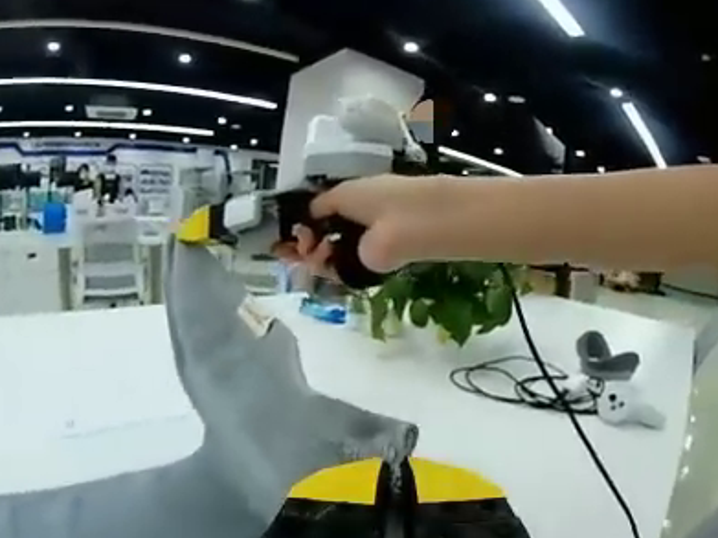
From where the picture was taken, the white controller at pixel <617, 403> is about 1.8 ft away.
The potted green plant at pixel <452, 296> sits 2.5 ft from the camera.
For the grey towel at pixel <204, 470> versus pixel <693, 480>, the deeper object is pixel <693, 480>.
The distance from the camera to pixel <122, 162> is 17.7 ft.
